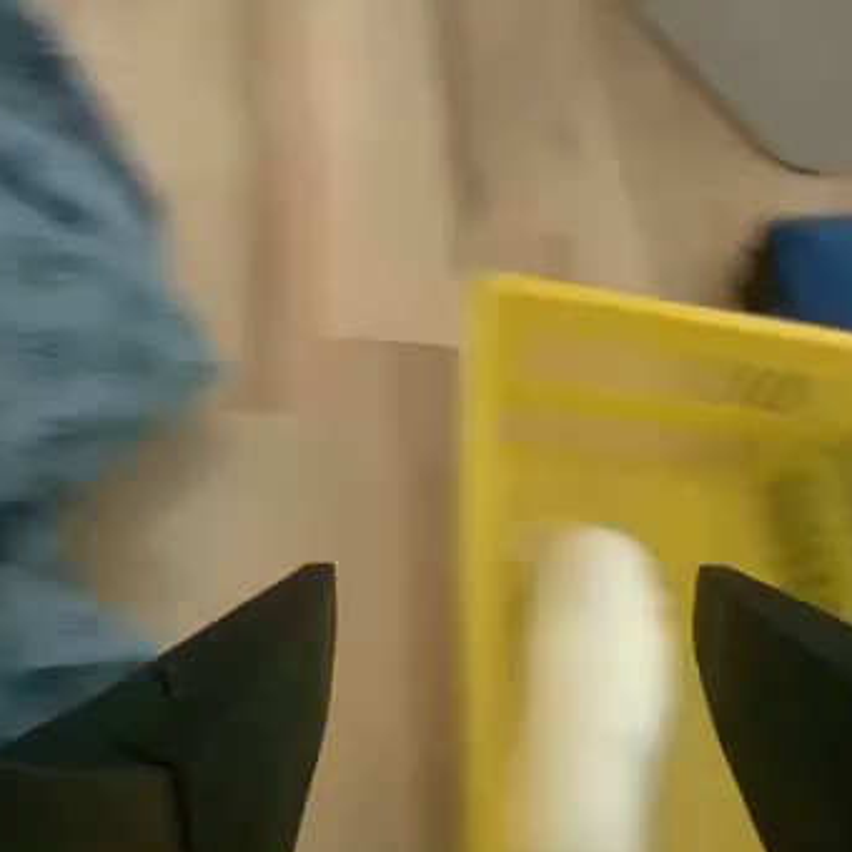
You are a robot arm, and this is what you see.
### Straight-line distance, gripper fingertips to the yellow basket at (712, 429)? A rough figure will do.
123 mm

